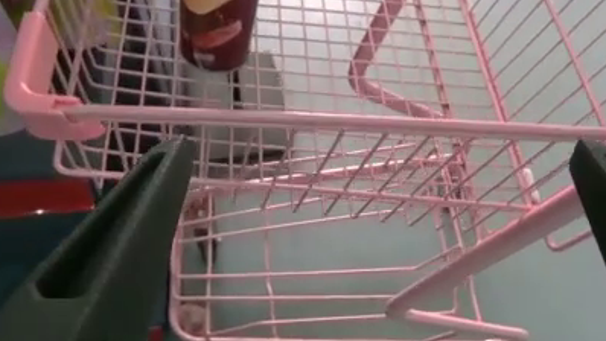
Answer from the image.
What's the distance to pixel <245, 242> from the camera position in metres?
1.017 metres.

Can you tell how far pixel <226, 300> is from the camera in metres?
0.907 metres.

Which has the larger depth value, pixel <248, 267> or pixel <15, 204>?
Pixel <248, 267>.

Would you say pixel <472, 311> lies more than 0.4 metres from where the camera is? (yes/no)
Yes.

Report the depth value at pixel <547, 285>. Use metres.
1.028 metres.

